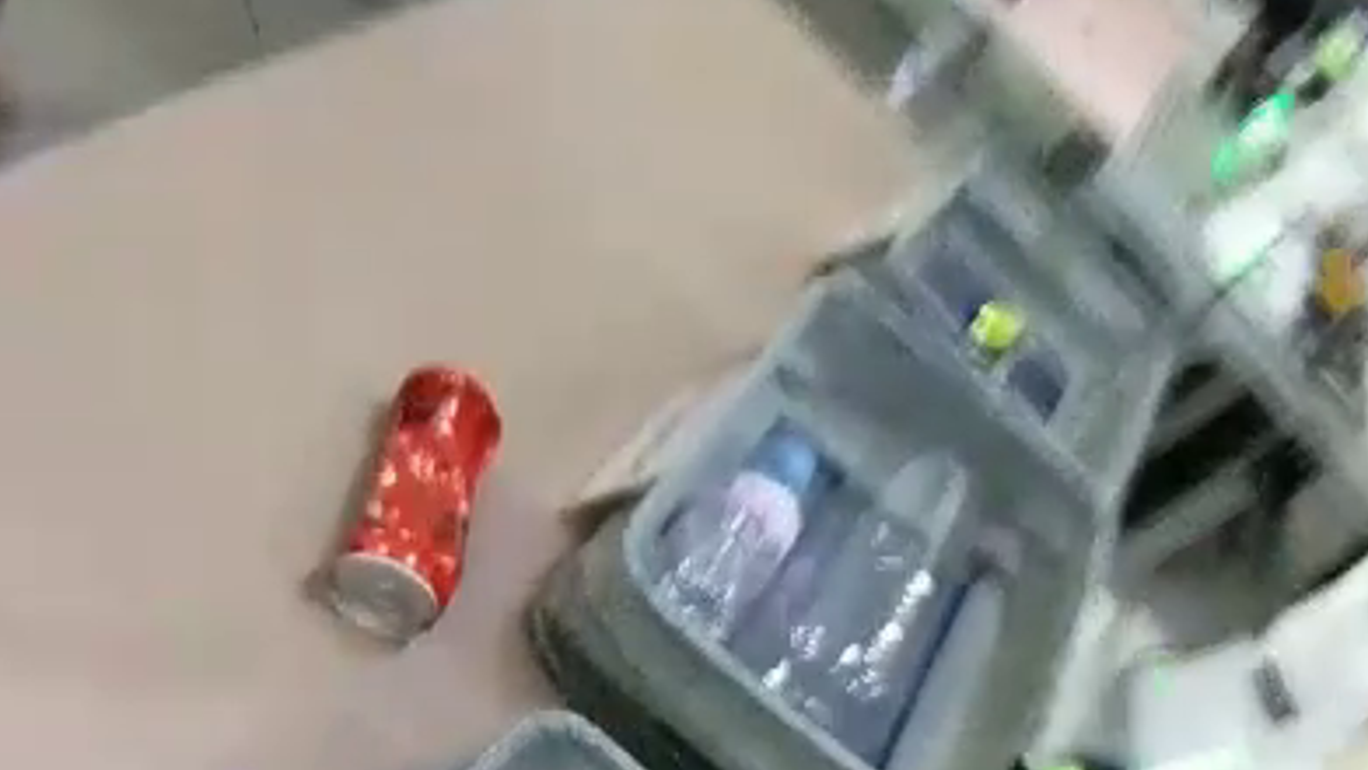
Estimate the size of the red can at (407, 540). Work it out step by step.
Real size ≈ 12.3 cm
Endpoints: (373, 632), (469, 376)
Size in pixels = √((469 − 373)² + (632 − 376)²) = 273 px
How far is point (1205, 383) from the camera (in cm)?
222.7
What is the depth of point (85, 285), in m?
0.540
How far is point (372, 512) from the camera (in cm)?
51.9
